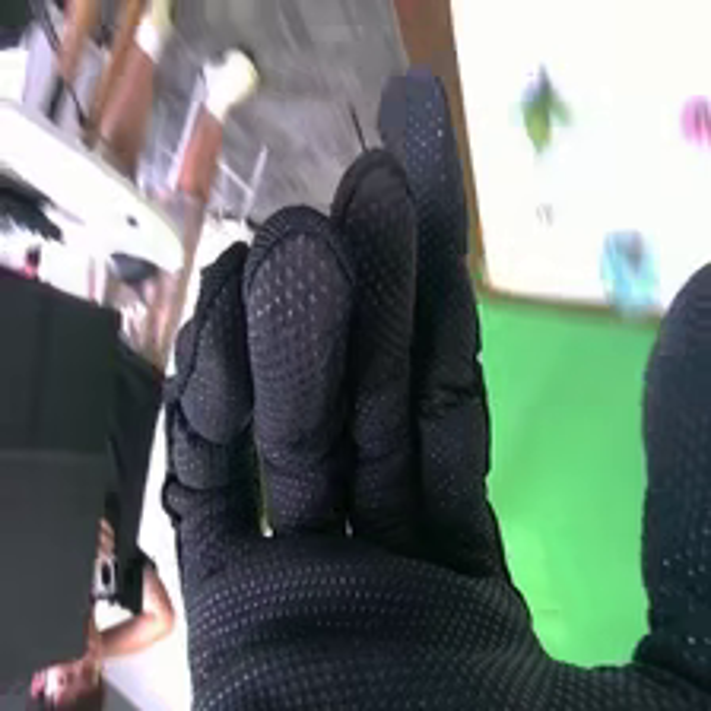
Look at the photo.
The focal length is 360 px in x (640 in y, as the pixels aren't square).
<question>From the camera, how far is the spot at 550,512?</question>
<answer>1142 mm</answer>
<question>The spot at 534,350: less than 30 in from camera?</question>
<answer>no</answer>
